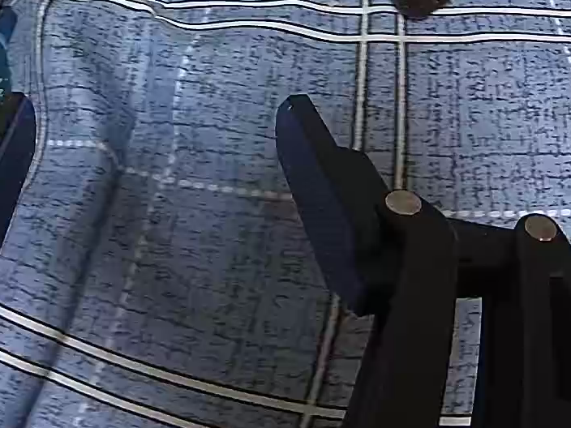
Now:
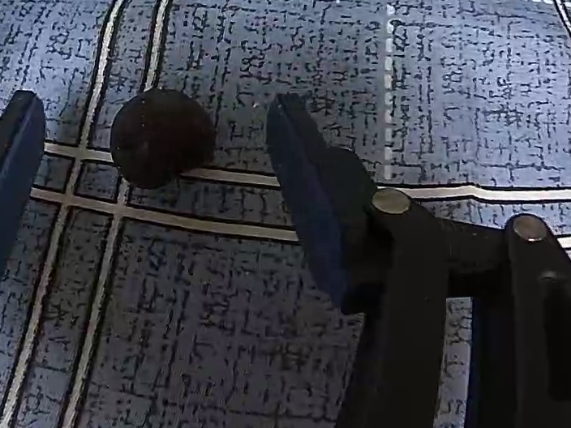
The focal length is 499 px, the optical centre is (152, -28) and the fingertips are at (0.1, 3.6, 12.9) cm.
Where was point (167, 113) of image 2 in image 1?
out of view
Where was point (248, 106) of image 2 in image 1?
out of view
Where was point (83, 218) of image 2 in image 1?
[378, 47]
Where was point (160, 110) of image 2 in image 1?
out of view
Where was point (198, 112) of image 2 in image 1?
out of view
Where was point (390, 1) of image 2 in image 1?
out of view
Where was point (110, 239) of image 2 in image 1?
[400, 57]
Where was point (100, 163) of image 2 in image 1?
[381, 12]
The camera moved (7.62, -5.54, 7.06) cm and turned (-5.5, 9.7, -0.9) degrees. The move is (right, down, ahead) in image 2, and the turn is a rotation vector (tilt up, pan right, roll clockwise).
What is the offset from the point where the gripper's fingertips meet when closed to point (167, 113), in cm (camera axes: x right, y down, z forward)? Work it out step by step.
Same point in image 1: out of view, so can't triangulate
Depth by eye ≈ 12.1 cm
Right of the camera = (x - centre x) × depth / focal length = (167 - 152) × 12.1 / 499 = 0.4 cm
Down from the camera = (y - centre y) × depth / focal length = (113 - (-28)) × 12.1 / 499 = 3.4 cm
Offset = (right, down, depth) - fingertips = (0.4, 3.4, 12.1) - (0.1, 3.6, 12.9) = (0.3, -0.2, -0.8) cm
Would the fingertips close on that exact spot? yes
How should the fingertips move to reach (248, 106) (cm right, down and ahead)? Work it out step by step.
Same point in image 1: out of view, so can't triangulate
Depth by eye ≈ 13.7 cm
Right of the camera = (x - centre x) × depth / focal length = (248 - 152) × 13.7 / 499 = 2.6 cm
Down from the camera = (y - centre y) × depth / focal length = (106 - (-28)) × 13.7 / 499 = 3.7 cm
Offset = (right, down, depth) - fingertips = (2.6, 3.7, 13.7) - (0.1, 3.6, 12.9) = (2.5, 0.1, 0.8) cm
Would the fingertips close on that exact spot? maybe
